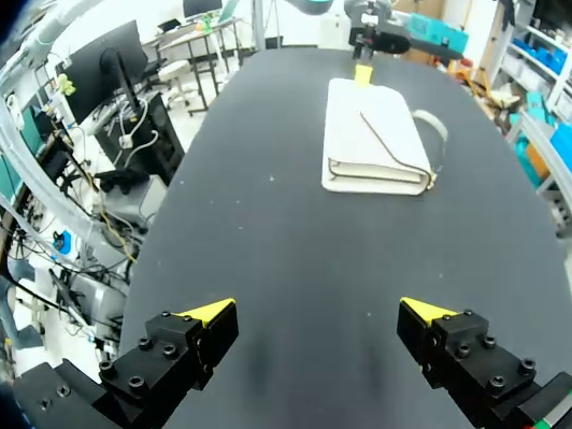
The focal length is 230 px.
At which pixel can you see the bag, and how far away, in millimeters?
(375, 139), 250 millimeters

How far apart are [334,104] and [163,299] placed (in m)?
0.331

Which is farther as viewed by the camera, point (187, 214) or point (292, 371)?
point (187, 214)

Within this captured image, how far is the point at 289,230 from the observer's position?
10.04 inches

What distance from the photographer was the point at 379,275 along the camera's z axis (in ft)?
0.711

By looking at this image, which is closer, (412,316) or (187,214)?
(412,316)

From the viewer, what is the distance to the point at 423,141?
0.331 meters

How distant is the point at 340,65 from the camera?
52.9 centimetres

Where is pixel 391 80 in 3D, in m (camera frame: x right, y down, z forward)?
(0.265, -0.358, 0.477)

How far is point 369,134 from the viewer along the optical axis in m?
0.254

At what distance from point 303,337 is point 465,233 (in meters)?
0.239

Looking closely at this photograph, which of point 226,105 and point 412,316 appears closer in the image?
point 412,316

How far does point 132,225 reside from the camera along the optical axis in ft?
3.150

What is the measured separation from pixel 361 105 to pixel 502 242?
0.958 feet

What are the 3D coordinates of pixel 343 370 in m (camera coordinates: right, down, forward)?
(0.048, 0.144, 0.170)

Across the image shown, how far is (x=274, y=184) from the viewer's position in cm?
29.3

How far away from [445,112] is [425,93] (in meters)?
0.091

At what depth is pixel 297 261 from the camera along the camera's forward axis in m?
0.234
